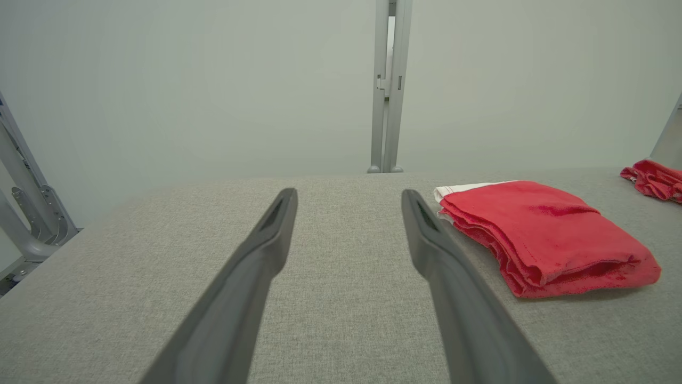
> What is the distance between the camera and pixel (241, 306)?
0.061 meters
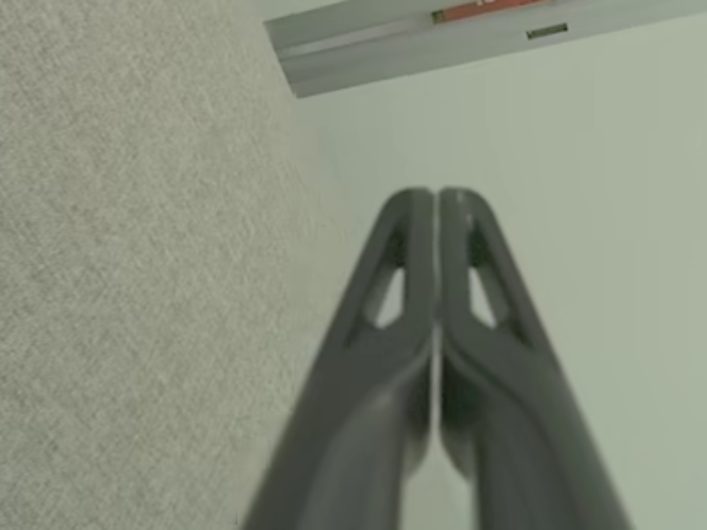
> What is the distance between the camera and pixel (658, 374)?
0.942 meters
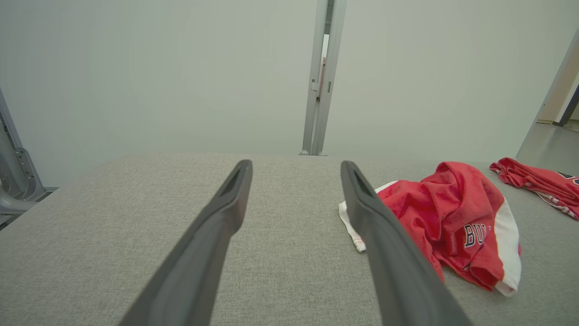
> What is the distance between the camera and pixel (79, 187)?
0.354 meters
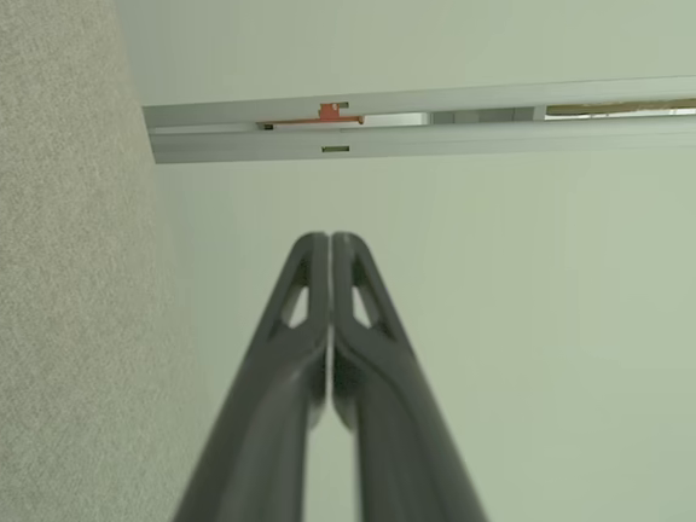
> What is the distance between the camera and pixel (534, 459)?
1.089 meters
